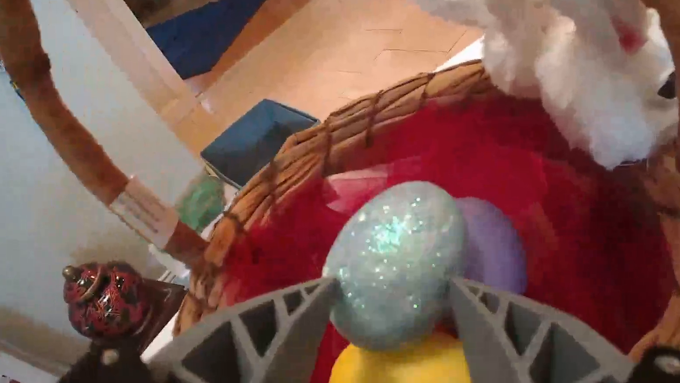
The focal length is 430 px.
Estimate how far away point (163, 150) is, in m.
1.338
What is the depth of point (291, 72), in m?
2.510
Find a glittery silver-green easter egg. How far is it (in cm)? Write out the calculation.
Pixel: (394, 258)
Opposite edges: (363, 348), (422, 181)
Size in pixels = √((422 - 363)² + (348 - 181)²) = 177 px
True size ≈ 5.3 cm
Depth = focal length × true size / size in pixels = 430 × 5.3 / 177 = 12.9 cm
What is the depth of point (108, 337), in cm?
100.6
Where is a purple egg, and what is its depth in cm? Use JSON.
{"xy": [492, 252], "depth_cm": 14.2}
